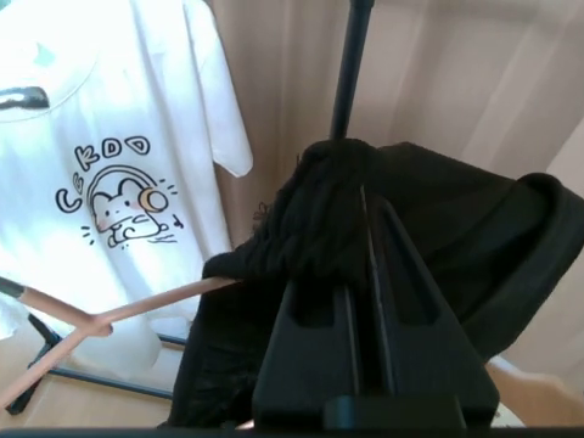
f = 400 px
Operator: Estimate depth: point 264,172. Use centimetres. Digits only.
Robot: 88.3
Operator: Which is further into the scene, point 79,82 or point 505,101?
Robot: point 505,101
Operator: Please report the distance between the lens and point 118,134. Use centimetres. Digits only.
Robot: 58.3
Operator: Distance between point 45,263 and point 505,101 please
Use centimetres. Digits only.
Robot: 73.0
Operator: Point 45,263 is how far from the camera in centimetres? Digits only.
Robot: 60.6
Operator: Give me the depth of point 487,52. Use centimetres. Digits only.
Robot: 54.1
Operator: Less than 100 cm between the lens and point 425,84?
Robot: yep
